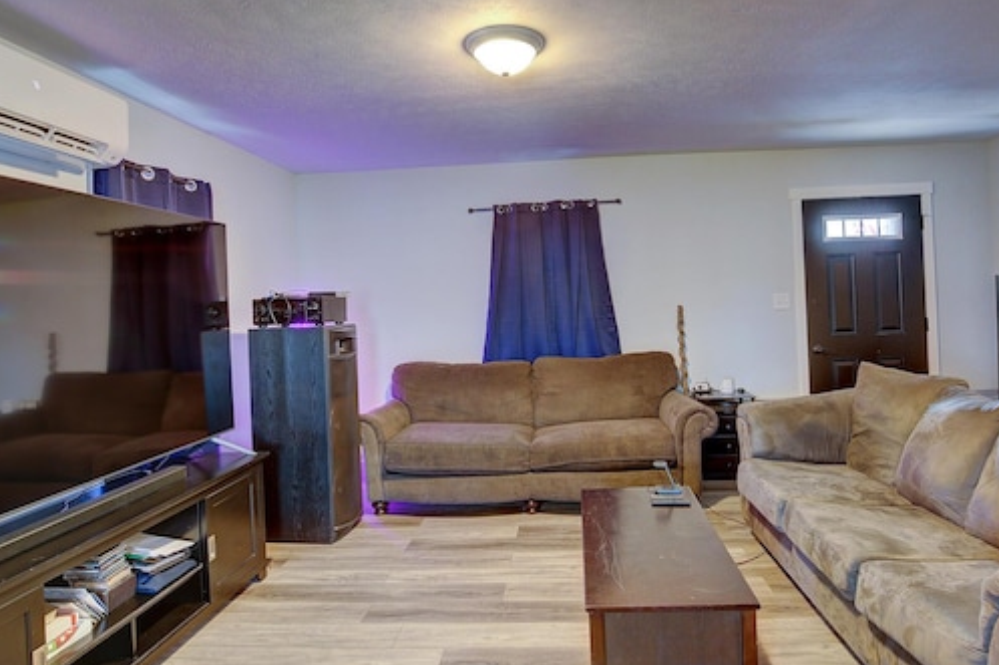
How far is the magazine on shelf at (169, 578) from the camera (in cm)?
219.1
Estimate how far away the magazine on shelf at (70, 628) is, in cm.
180.7
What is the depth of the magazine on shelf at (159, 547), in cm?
226.1
